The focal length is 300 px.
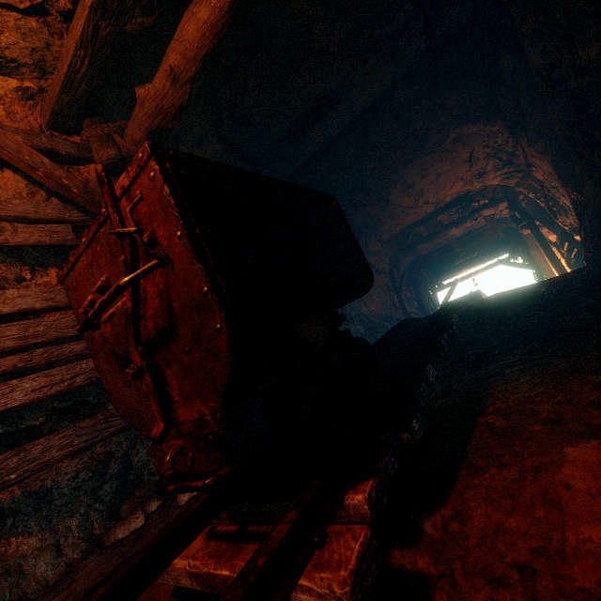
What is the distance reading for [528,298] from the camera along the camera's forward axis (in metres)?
4.47

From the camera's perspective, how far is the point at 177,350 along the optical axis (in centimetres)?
113

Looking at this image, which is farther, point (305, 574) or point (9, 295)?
point (9, 295)

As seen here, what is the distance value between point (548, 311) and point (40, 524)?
5195 millimetres

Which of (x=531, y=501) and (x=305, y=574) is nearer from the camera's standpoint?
(x=305, y=574)

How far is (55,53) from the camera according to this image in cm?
294

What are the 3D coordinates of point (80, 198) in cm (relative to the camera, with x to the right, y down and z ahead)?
(-233, -108, 318)

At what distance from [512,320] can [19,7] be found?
5.64 meters

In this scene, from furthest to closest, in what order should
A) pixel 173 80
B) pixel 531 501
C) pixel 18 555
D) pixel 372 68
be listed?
pixel 372 68
pixel 173 80
pixel 18 555
pixel 531 501

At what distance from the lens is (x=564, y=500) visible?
98cm

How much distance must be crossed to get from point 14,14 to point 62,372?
3.15m

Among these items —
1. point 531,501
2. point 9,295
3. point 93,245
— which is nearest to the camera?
point 531,501

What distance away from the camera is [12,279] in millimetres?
2961

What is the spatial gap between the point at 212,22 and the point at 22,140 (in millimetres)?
2248

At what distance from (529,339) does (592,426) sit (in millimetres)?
1965

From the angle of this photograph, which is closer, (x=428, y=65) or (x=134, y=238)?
(x=134, y=238)

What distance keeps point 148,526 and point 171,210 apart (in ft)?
9.02

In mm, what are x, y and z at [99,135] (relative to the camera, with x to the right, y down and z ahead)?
(-2291, -1875, 3418)

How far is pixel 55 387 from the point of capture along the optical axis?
2.67 metres

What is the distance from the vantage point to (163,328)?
116 centimetres

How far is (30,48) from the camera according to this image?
2.83 meters

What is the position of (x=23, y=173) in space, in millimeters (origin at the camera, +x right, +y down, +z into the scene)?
(-2950, -1357, 3205)

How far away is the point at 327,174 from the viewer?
24.4 feet
